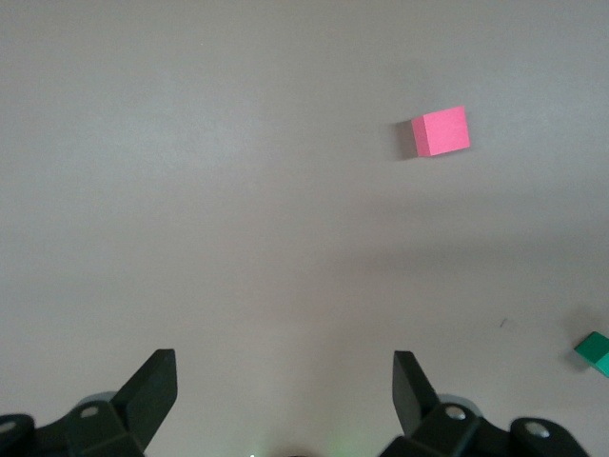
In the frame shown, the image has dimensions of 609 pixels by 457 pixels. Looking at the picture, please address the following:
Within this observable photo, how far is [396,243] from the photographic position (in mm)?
619

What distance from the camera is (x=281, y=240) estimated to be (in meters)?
0.618

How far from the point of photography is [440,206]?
23.93 inches

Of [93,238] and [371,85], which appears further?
[93,238]

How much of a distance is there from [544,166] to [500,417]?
462 millimetres

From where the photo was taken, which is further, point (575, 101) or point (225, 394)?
point (225, 394)

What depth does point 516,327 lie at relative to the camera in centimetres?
64.9

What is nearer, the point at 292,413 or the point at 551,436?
the point at 551,436

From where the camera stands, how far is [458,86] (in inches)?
22.53

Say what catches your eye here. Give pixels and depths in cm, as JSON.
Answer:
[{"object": "green cube", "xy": [595, 350], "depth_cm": 62.9}, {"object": "red cube", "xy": [441, 130], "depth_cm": 52.8}]

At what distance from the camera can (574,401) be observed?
2.220 feet

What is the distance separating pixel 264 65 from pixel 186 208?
258 millimetres

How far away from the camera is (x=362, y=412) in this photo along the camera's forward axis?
68.0 cm

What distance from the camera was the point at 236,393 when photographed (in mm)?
672

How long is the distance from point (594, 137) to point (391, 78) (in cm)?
34.1

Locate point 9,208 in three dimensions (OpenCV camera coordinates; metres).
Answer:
(-0.494, -0.041, 0.606)

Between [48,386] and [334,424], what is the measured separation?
1.739 ft

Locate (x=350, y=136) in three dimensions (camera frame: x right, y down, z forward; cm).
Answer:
(6.9, -15.3, 58.7)
